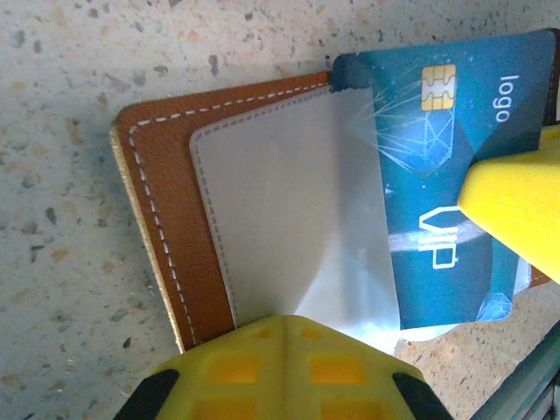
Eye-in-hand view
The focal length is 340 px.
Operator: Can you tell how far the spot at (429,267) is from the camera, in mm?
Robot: approximately 100 mm
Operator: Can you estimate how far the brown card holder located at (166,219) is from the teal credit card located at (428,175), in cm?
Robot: approximately 6.9 cm
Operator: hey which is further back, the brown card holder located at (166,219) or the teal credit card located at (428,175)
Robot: the teal credit card
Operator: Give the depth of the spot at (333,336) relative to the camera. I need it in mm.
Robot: approximately 77 mm
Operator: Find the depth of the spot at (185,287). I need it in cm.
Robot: approximately 7.1 cm
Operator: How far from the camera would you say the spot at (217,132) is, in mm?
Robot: approximately 70 mm
